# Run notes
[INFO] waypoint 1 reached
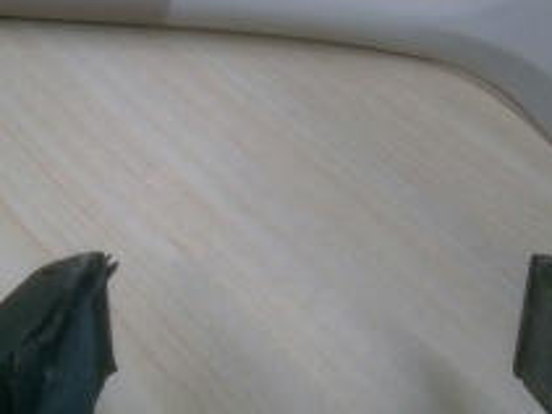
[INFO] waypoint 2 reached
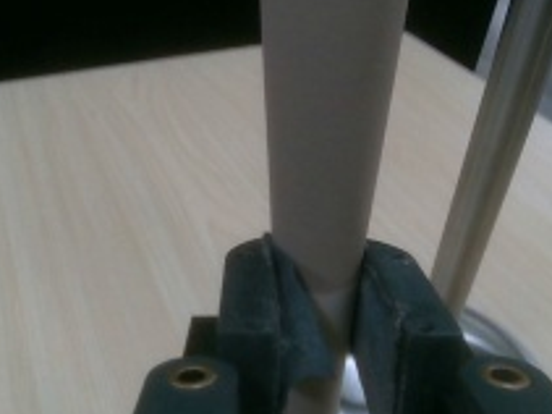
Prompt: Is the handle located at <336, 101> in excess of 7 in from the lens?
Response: no

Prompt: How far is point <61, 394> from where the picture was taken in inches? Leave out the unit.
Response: 11.3

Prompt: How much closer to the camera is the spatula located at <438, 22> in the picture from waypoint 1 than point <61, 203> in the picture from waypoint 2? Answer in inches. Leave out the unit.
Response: 9.5

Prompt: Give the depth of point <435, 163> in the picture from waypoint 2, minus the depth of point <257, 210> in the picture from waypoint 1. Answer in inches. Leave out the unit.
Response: 13.0

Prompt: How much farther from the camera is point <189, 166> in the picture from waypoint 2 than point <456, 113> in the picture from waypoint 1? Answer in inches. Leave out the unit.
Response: 11.4

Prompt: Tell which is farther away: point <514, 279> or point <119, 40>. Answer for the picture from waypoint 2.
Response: point <119, 40>

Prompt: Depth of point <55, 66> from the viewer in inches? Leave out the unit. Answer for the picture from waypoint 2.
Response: 26.5

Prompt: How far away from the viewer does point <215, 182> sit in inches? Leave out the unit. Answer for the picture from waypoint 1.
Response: 5.8

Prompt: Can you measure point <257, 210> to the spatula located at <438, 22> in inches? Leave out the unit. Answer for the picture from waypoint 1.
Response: 3.1

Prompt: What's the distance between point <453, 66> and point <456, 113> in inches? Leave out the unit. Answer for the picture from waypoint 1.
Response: 0.7

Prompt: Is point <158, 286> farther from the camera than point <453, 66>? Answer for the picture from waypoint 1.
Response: no

